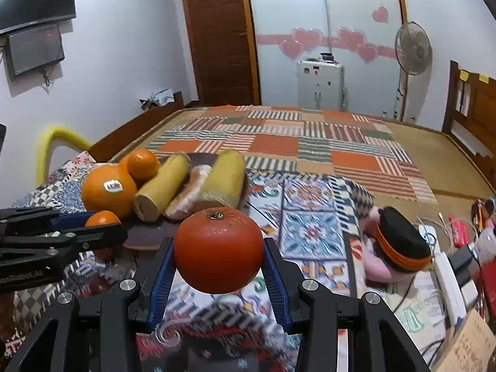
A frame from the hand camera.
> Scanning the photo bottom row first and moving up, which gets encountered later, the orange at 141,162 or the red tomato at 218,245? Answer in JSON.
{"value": "the orange"}
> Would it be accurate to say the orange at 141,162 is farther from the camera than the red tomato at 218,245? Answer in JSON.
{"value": "yes"}
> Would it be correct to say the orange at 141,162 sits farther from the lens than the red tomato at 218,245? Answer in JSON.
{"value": "yes"}
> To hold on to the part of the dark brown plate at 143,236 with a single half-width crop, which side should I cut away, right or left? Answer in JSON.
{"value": "right"}
